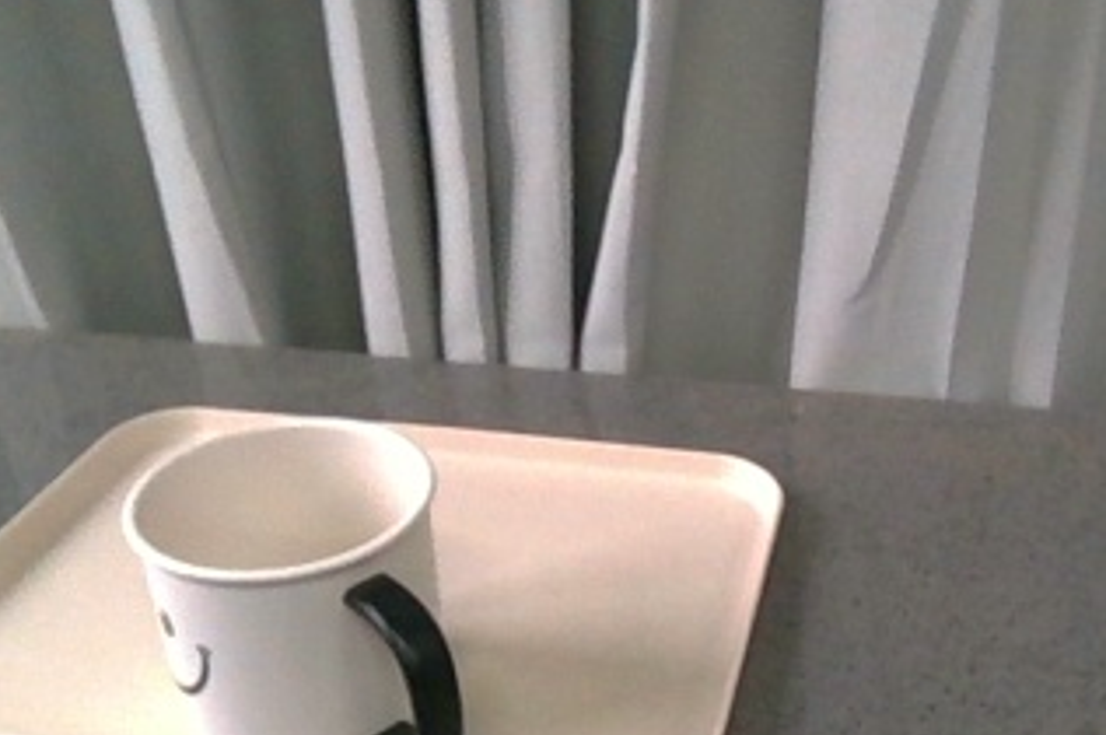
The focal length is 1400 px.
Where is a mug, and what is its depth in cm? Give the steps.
Location: (267, 670)
Endpoints: (159, 619), (434, 586)
Apparent size = sqrt((434 - 159)^2 + (619 - 586)^2) = 277 px
Actual size: about 8.2 cm
Distance from the camera = focal length * actual size / apparent size = 1400 * 8.2 / 277 = 41.4 cm
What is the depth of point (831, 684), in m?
0.495
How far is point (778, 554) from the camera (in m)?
0.566
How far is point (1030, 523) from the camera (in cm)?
58.8
